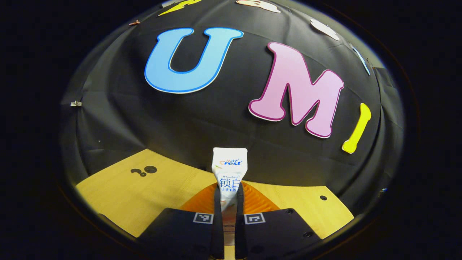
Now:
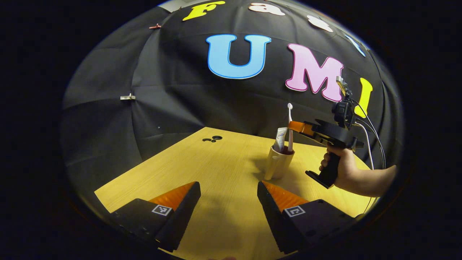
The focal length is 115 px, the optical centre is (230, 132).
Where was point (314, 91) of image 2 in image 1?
[295, 121]
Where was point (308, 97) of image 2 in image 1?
[283, 130]
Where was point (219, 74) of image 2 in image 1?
[152, 84]
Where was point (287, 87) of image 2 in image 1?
[251, 112]
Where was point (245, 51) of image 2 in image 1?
[197, 50]
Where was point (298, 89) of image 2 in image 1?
[269, 118]
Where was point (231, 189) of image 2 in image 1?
out of view
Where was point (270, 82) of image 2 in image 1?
[226, 103]
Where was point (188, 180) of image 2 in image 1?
out of view
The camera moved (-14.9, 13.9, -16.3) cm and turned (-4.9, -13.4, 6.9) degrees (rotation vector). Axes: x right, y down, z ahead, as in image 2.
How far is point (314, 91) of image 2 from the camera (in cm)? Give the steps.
Match in image 1: (295, 121)
Lens distortion: too large to triangulate
Depth ≈ 42.6 cm
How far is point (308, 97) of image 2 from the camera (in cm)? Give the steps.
Match in image 1: (283, 130)
Lens distortion: too large to triangulate
Depth ≈ 45.4 cm
